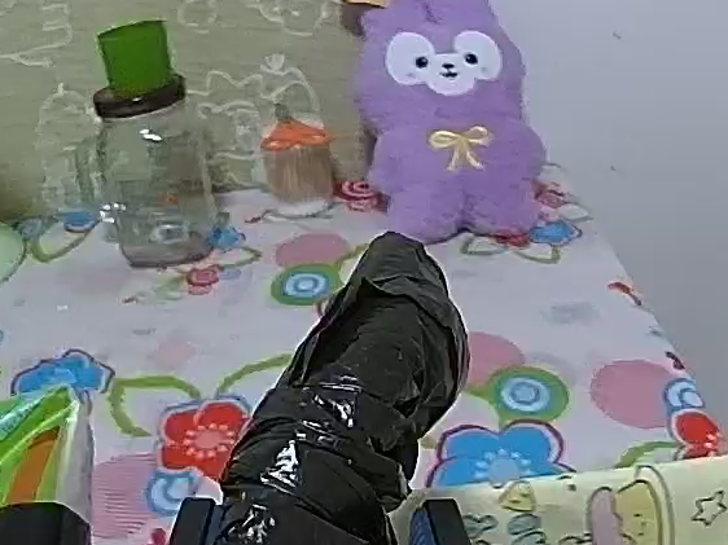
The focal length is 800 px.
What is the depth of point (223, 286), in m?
0.591
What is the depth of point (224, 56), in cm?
68.4
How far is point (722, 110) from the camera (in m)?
0.704
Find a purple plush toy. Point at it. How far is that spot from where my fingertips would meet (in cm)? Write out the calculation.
Where the fingertips would meet: pixel (322, 543), depth ~ 12.9 cm
Purple plush toy: pixel (441, 75), depth ~ 59.0 cm
Forward = object depth - fingertip depth = 59.0 - 12.9 = 46.1 cm
Right of the fingertips ~ 9.5 cm
Down from the fingertips ~ -22.7 cm
Distance = sqrt(forward**2 + right**2 + down**2) = sqrt(46.1**2 + 9.5**2 + (-22.7)**2) = 52.3 cm
